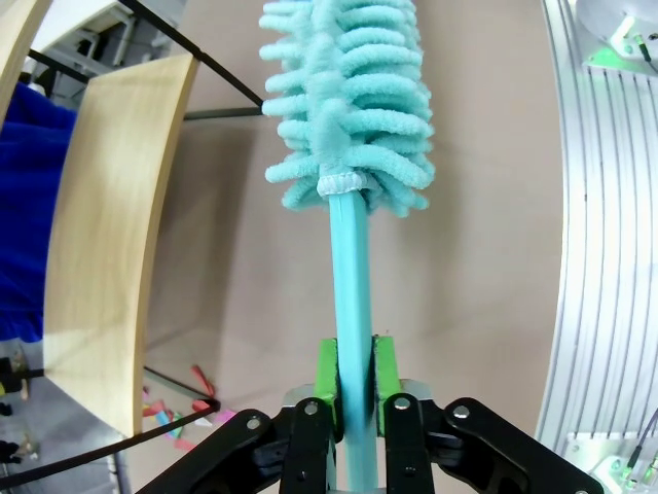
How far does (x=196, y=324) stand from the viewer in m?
0.48

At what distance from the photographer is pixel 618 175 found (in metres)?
0.44

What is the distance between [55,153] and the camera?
533 mm

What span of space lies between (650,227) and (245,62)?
0.66 meters

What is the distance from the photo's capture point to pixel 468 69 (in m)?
0.39

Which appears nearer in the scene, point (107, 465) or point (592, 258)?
point (592, 258)

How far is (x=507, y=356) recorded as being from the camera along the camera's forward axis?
0.35 metres

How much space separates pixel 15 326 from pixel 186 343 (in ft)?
1.32

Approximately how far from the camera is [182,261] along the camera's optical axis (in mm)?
500

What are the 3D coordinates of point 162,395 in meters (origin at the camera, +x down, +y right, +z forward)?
(0.216, -0.254, 0.498)

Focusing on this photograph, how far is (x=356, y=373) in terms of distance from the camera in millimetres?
125

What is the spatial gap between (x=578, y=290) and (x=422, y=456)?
1.652ft

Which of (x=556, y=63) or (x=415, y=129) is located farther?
(x=556, y=63)

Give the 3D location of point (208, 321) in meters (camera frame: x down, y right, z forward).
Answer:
(0.092, -0.165, 0.478)

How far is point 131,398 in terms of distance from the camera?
1.033 ft

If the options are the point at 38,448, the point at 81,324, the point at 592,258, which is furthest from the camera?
the point at 38,448

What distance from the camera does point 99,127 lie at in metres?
0.36

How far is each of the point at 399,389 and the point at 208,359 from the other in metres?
0.42

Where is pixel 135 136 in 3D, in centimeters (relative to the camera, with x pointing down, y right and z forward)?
(-12.0, -20.2, 33.7)

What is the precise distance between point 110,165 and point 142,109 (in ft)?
0.23

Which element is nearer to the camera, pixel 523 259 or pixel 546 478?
pixel 546 478

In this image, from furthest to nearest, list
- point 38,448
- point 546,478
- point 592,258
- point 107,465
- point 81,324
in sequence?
point 38,448 > point 107,465 > point 592,258 > point 81,324 > point 546,478

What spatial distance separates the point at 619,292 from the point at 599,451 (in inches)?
9.57
